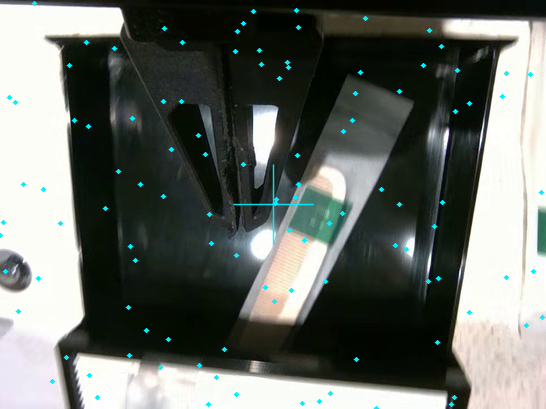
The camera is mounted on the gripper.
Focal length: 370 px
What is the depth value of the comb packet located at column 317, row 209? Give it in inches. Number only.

8.4

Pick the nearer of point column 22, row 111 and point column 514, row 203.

point column 514, row 203

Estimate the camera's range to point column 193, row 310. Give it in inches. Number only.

9.4

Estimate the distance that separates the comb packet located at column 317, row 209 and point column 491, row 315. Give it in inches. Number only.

5.4

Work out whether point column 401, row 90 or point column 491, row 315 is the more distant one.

point column 491, row 315

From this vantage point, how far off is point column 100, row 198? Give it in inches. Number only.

8.5

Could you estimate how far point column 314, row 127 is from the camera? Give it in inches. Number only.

8.2

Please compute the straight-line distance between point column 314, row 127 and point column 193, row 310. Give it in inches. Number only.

5.4

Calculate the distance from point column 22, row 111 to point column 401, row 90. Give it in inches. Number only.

14.5

